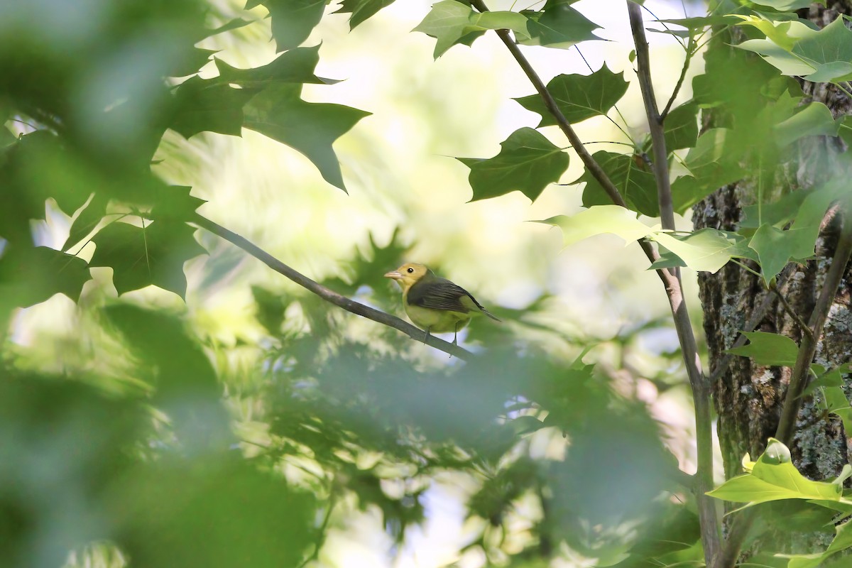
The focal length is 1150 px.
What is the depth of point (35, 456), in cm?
110.0
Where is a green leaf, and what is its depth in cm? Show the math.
Pixel: (774, 483)
Endpoints: (708, 492), (842, 489)
Size in pixels = √((842 - 708)² + (492 - 489)²) = 134 px
Physical size ≈ 14.8 cm
Distance = focal length × physical size / size in pixels = 1150 × 14.8 / 134 = 127.0 cm
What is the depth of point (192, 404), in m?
1.119
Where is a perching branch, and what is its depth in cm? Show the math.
Pixel: (329, 293)
Endpoints: (194, 221), (468, 359)
Size in pixels = √((468 - 194)² + (359 - 221)²) = 307 px
Physical size ≈ 43.6 cm
Distance = focal length × physical size / size in pixels = 1150 × 43.6 / 307 = 163.3 cm
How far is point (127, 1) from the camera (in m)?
1.104
